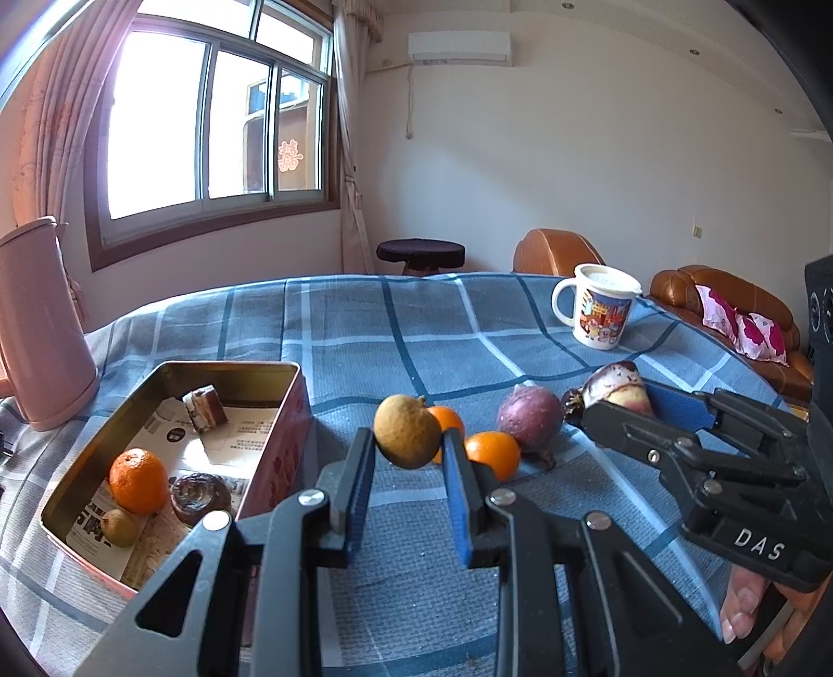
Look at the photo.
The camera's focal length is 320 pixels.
Which horizontal direction in the frame leads the open tin box near (x=271, y=459) to the round brownish fruit near (x=407, y=431)?

Right

To get to the open tin box near (x=271, y=459) in this view, which way must the purple passion fruit near (x=530, y=425) slide, left or right?

Left

Does the round brownish fruit near (x=407, y=431) have a width below 0.01 m?

No

